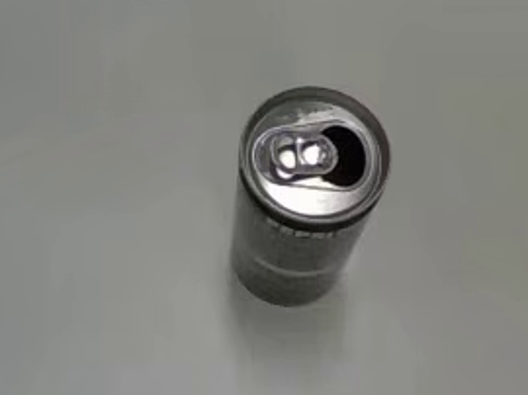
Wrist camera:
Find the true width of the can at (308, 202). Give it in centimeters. It's about 4.7 cm across.
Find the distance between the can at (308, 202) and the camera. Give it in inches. The camera is 10.1 in from the can at (308, 202).
